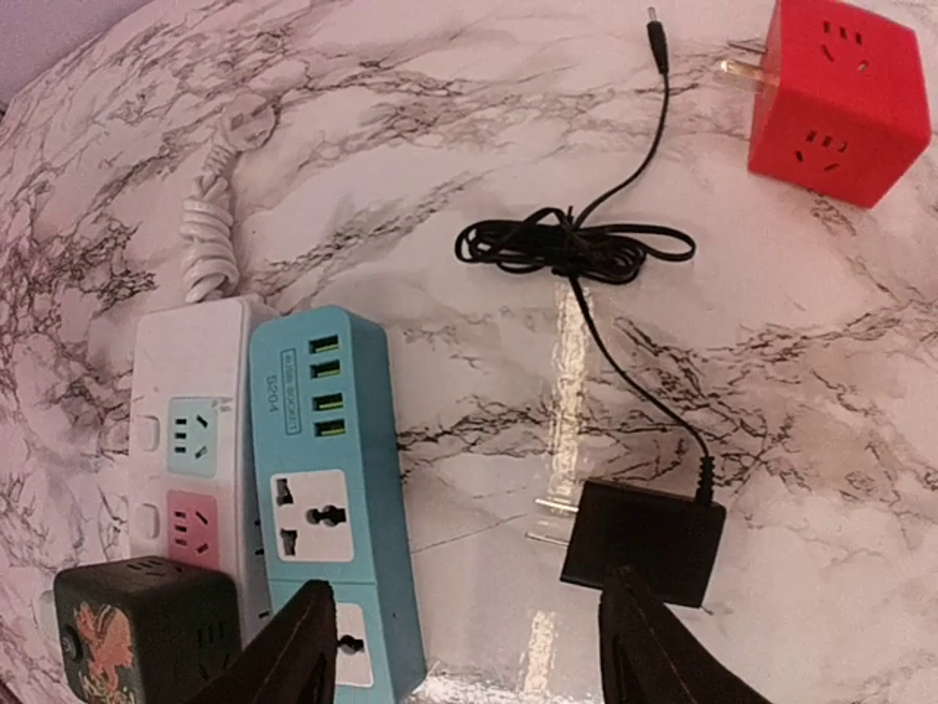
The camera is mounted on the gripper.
### Sideways direction to move the gripper away from the white power strip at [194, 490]?
(A) right
(B) left
A

### Given the fingertips' 100mm straight-line range, does the teal outlet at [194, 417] lie out of range?
(A) Yes
(B) No
A

